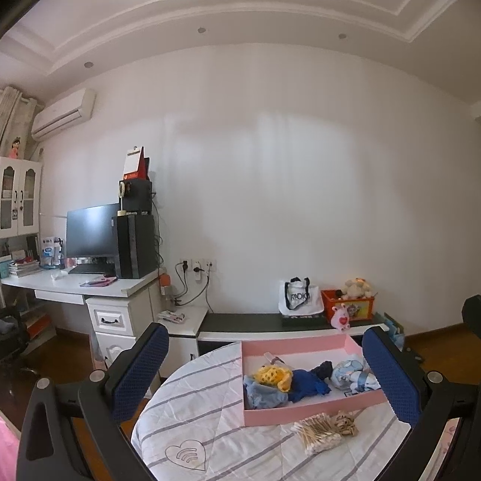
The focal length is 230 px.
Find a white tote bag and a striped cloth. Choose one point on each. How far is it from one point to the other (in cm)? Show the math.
White tote bag: at (300, 298), depth ≈ 141.2 cm
Striped cloth: at (188, 435), depth ≈ 27.7 cm
Difference across the image ≈ 34.2 cm
Depth difference = 141.2 - 27.7 = 113.5 cm
Total distance = sqrt(difference across the image^2 + depth difference^2) = sqrt(34.2^2 + 113.5^2) = 118.5 cm
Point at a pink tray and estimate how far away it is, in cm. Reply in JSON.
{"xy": [305, 353], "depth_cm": 55.4}
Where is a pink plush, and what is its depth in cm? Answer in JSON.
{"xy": [339, 321], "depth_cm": 129.6}
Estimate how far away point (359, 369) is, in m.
0.376
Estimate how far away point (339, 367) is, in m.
0.389
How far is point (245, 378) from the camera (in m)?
0.379
